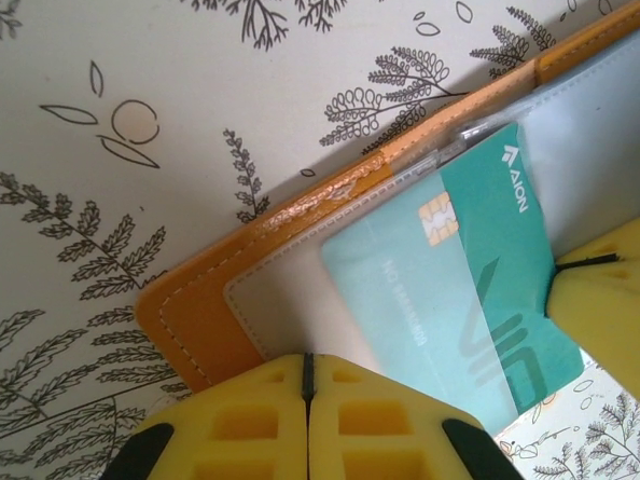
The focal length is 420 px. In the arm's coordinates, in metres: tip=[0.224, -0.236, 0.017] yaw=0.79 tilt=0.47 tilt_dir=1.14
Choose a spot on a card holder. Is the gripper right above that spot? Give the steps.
Card holder: pixel (192, 323)
Going straight down, the gripper lands at: (297, 363)
Error right in the picture: about -0.023 m
Error up in the picture: about 0.018 m
Picture right, in the arm's axes = (cos(yaw), sin(yaw)) = (cos(0.79), sin(0.79)) = (0.704, 0.710)
Picture up, in the arm's axes = (-sin(yaw), cos(yaw)) = (-0.710, 0.704)
Move = error right * picture right + error up * picture up = -0.023 * (0.704, 0.710) + 0.018 * (-0.710, 0.704) = (-0.029, -0.004) m
Goal = tip + move = (0.224, -0.236) + (-0.029, -0.004) = (0.195, -0.240) m
Length of the move = sqrt((-0.029)^2 + (-0.004)^2) = 0.029 m
Lined up (within 0.02 m)? 0.029 >= 0.02, so no
